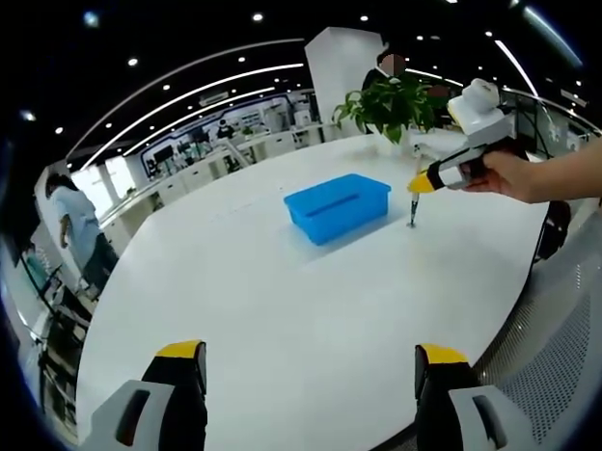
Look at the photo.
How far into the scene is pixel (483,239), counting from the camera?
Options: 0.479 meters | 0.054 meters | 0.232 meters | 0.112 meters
0.232 meters
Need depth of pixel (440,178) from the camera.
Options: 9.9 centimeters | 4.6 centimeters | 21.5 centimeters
21.5 centimeters
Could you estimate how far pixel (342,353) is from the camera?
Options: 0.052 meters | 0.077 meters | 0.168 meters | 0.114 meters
0.168 meters
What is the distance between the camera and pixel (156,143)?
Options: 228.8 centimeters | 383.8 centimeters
383.8 centimeters
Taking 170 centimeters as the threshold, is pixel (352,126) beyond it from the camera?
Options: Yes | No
Yes
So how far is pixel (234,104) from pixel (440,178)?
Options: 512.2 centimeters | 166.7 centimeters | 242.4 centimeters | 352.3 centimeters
512.2 centimeters
